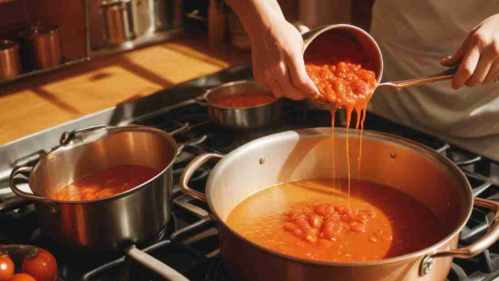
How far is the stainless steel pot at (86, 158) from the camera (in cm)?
114.6
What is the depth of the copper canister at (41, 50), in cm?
202.9
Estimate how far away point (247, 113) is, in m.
1.630
